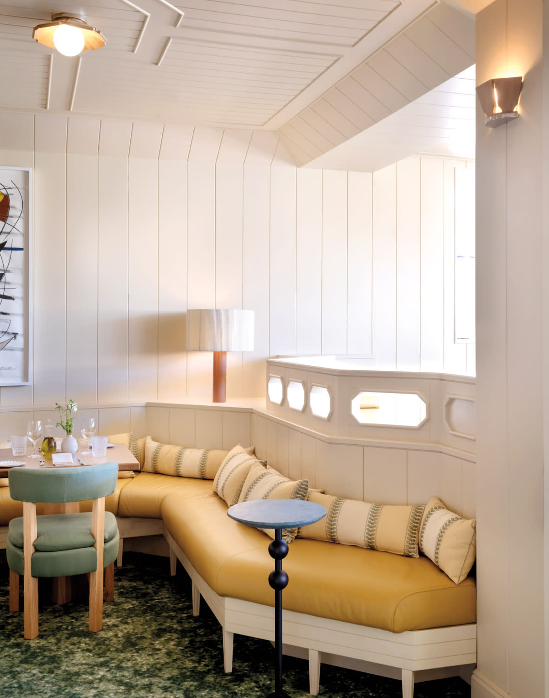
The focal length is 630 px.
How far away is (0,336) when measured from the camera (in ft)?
14.8

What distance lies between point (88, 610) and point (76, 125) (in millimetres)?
3235

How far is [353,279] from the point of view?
17.5 ft

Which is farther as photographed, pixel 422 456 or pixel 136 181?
pixel 136 181

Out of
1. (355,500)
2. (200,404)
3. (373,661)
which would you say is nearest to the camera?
(373,661)

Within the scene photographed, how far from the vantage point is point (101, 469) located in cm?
316

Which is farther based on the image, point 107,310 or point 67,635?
point 107,310

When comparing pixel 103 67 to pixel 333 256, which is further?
pixel 333 256

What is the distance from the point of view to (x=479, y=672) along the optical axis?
2604 mm

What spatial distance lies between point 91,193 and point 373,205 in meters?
2.30

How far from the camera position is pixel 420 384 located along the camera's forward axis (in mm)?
3111

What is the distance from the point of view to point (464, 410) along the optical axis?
113 inches

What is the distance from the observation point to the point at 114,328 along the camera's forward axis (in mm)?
4812

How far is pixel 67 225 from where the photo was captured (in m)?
4.69

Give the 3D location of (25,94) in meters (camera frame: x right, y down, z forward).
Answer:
(-1.59, -1.62, 4.02)

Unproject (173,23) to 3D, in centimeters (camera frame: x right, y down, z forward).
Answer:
(-48, -156, 302)

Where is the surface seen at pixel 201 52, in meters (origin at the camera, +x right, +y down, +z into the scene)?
(-0.39, -1.57, 3.35)

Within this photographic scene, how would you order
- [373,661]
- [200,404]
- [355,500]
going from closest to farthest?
[373,661] < [355,500] < [200,404]

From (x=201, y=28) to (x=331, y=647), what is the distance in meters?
2.89

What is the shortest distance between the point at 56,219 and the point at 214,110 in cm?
142

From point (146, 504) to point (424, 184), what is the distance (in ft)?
11.5

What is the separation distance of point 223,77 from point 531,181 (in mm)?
2117

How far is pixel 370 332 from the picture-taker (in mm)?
5379
